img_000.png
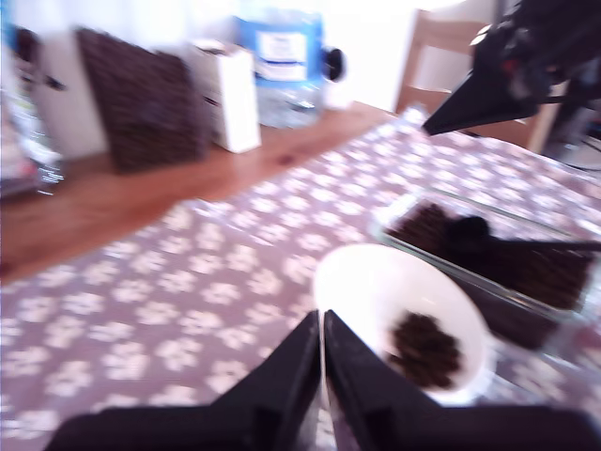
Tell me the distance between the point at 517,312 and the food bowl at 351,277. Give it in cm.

Around 13.8 cm, point to point.

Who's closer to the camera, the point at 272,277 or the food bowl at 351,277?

The nearer one is the food bowl at 351,277.

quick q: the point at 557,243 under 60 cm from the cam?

Yes.

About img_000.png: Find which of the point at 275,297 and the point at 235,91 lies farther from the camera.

Farther: the point at 235,91

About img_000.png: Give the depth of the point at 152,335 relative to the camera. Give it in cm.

The depth is 37.3 cm.

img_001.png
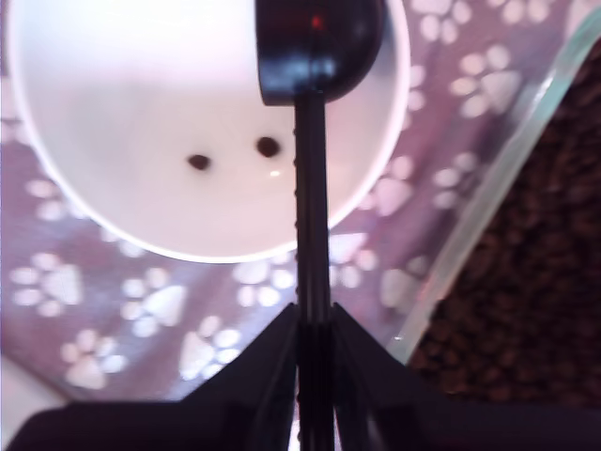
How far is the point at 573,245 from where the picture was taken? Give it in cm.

About 16.9 cm from the camera.

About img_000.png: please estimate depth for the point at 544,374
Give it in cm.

That's 34.3 cm.

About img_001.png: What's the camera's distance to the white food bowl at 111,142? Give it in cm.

Close to 16.6 cm.

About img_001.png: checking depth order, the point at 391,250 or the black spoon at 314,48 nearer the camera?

The black spoon at 314,48 is nearer.

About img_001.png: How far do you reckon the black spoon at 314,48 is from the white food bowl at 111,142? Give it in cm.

roughly 9.2 cm

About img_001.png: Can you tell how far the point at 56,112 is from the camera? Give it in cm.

15.3 cm or so.

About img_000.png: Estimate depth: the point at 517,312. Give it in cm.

About 33.7 cm.

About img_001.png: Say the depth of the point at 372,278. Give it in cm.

I'd say 21.2 cm.

